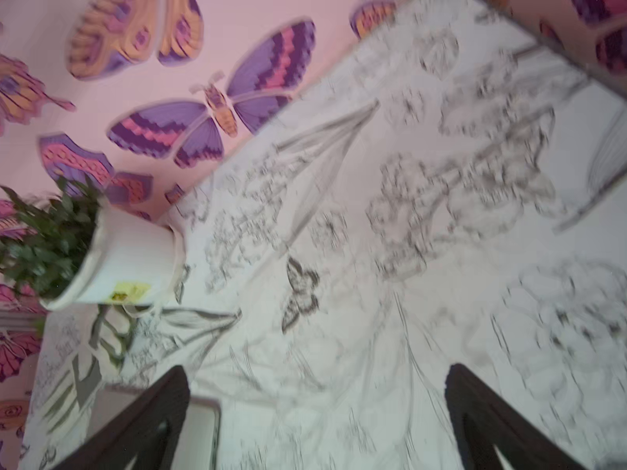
Prompt: How far apart sideways are the gripper tips and the laptop near (202, 431), and in what direction? I need it in meters. Leave out the unit. Use signs: + is right.
Response: -0.151

Prompt: Robot, how far forward along the approach axis is the laptop near (202, 431) from your fingertips? I need it in meters. Leave out the unit.
Response: 0.136

Prompt: which way in the cam pic up or down so the jaws face the laptop near (202, 431)
Response: down

